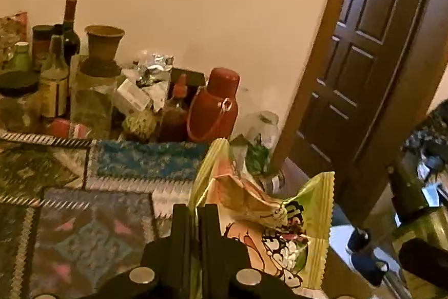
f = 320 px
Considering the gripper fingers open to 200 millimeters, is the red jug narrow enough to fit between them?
yep
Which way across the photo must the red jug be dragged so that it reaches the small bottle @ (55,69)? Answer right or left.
left
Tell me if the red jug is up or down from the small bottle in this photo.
down
